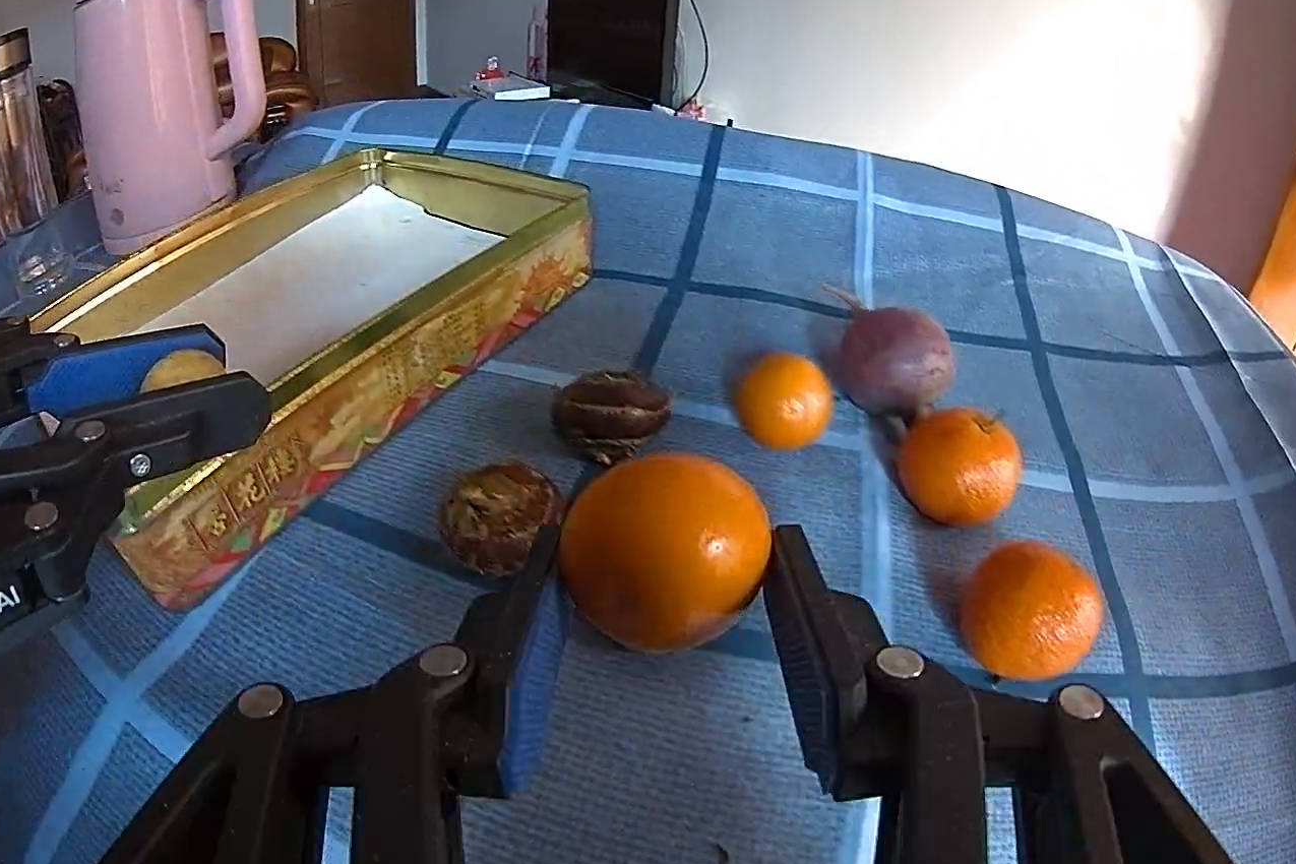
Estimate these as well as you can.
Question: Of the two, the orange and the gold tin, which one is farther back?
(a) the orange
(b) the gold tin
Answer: b

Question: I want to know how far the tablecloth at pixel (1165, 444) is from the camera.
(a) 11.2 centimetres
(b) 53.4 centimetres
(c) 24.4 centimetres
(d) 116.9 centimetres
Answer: c

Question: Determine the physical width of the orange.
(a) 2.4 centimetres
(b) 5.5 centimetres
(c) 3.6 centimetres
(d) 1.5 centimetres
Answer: c

